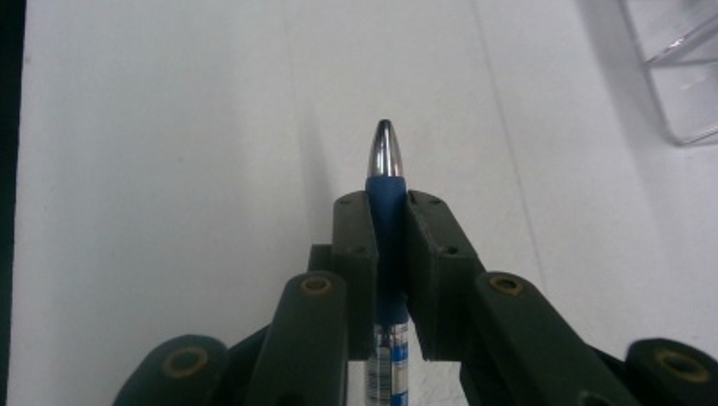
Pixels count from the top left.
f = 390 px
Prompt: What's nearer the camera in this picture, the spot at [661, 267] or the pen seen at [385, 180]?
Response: the pen seen at [385, 180]

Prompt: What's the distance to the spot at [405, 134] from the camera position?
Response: 16.8 cm

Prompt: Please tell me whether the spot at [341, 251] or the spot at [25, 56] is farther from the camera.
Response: the spot at [25, 56]

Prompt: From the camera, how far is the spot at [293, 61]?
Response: 16.9 cm

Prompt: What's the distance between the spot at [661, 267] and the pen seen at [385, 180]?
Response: 14.9 cm

